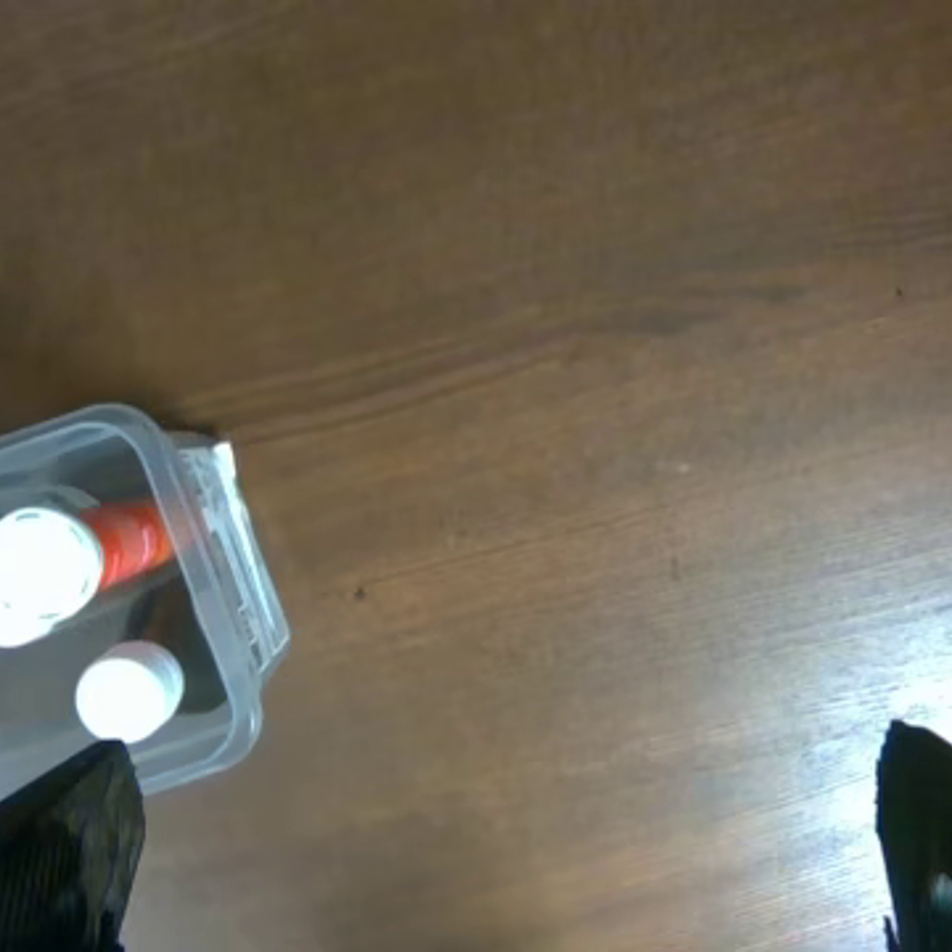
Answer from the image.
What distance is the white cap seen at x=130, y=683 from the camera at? 28.3 cm
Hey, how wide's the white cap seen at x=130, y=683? 3.4 cm
